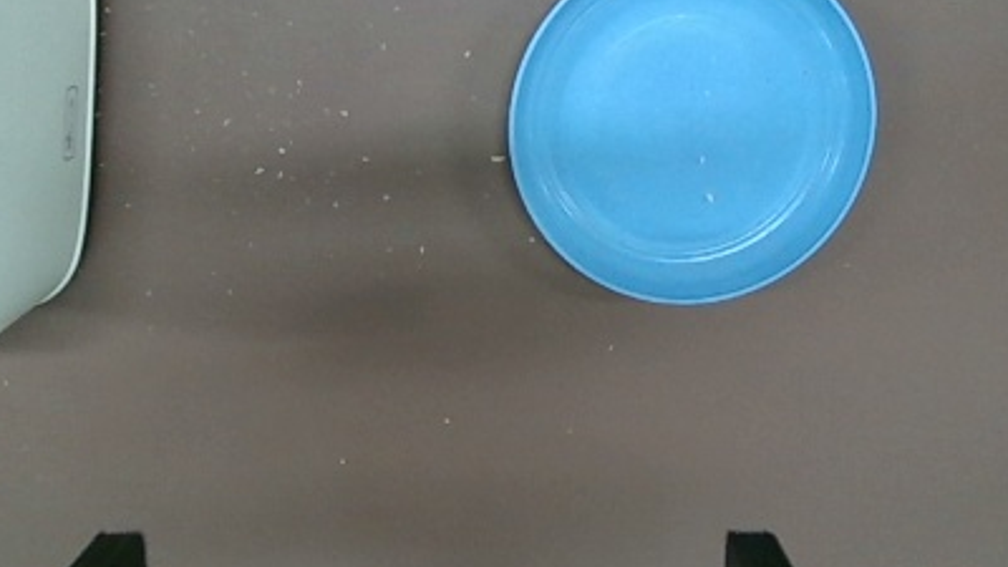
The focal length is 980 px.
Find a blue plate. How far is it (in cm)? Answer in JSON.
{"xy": [694, 119], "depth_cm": 54.4}
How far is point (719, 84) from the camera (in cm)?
54.0
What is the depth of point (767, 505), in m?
0.607
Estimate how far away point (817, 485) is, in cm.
60.5
